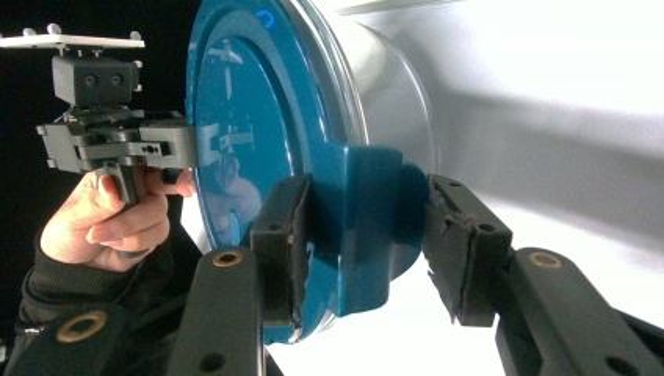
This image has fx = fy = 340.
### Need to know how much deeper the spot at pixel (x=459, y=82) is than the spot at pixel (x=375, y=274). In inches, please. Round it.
2 inches

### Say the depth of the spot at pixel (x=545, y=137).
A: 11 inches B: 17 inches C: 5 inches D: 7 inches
C: 5 inches

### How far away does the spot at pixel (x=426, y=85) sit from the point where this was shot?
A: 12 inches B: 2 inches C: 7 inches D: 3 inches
C: 7 inches

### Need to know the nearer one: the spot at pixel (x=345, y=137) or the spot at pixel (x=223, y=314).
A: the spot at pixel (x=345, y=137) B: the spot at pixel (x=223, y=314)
B: the spot at pixel (x=223, y=314)

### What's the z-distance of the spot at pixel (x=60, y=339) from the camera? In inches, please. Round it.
2 inches

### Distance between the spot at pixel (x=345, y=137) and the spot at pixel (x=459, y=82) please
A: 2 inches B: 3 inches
B: 3 inches

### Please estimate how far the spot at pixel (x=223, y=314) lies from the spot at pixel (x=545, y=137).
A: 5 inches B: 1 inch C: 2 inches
A: 5 inches

